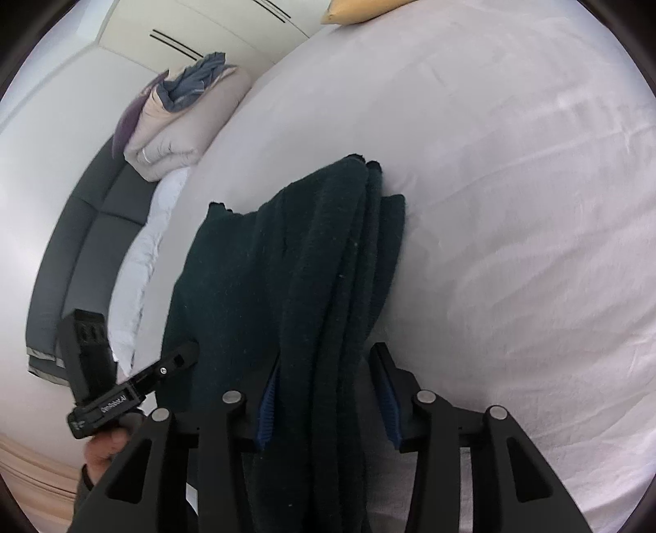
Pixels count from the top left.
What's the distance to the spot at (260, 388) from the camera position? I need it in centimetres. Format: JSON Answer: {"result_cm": 8.3}
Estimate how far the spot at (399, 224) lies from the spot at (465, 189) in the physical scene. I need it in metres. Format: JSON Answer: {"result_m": 0.050}
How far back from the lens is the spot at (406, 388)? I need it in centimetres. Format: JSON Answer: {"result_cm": 8.2}
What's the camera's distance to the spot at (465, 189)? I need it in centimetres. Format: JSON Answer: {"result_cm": 13.4}
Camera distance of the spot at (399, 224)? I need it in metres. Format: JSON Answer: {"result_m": 0.152}
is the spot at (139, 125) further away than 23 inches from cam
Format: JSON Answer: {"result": true}
